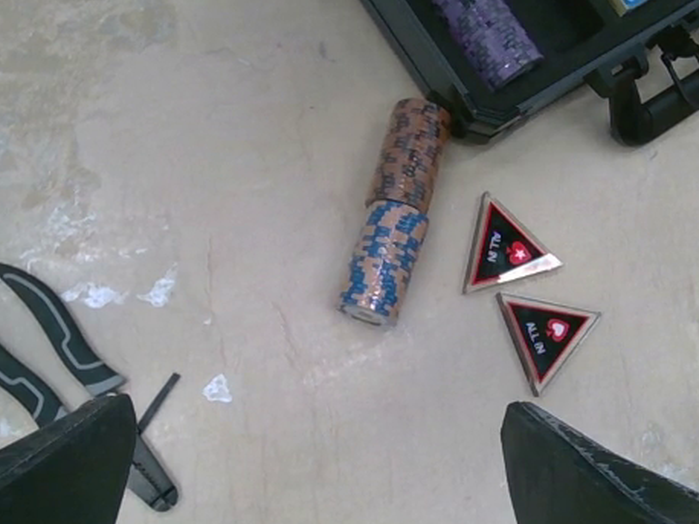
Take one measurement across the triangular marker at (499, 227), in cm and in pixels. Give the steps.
True size ≈ 5.7 cm
Edges: (491, 196), (513, 280)
Size in the image = √((513 − 491)² + (280 − 196)²) = 87 px
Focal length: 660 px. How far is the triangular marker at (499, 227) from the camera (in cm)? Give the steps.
Depth = focal length × true size / size in the image = 660 × 5.7 / 87 = 43.2 cm
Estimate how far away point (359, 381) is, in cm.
41.1
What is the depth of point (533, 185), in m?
0.447
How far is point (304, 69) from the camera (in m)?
0.439
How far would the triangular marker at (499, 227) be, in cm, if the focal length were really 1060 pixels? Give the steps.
Depth = focal length × true size / size in the image = 1060 × 5.7 / 87 = 69.4 cm
